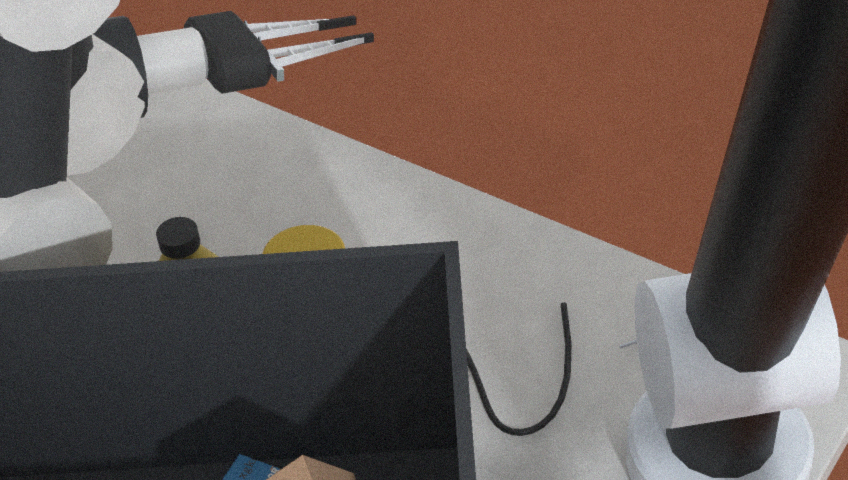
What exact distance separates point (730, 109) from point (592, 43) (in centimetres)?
33.2

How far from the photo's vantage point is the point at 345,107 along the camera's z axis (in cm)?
287.6

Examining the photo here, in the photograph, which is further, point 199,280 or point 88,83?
point 88,83

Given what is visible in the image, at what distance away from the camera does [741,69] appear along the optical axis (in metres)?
2.887

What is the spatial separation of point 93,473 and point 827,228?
61.0 centimetres

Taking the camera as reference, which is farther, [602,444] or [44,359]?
[602,444]

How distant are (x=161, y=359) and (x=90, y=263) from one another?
0.315 ft

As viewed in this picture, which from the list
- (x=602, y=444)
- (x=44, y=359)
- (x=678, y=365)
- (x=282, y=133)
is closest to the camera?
(x=678, y=365)

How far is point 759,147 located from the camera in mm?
769

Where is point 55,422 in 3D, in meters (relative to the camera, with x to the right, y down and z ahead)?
(-0.275, 0.136, 1.093)

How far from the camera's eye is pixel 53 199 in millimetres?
1024

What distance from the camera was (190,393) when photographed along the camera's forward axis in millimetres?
1075

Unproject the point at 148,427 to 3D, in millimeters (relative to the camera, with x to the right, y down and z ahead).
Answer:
(-207, 141, 1101)

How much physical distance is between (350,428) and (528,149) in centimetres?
169.5

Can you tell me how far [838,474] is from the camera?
220.4 centimetres

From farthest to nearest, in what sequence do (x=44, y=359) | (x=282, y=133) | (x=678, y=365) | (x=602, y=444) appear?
(x=282, y=133), (x=602, y=444), (x=44, y=359), (x=678, y=365)

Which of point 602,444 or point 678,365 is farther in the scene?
point 602,444

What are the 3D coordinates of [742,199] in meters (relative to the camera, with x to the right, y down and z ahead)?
(0.177, -0.022, 0.813)

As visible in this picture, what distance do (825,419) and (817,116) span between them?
475 mm

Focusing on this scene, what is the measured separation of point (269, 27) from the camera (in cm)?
123.6

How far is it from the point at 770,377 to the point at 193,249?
41.3cm

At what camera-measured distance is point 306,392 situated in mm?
1079

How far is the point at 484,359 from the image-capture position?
1.198m
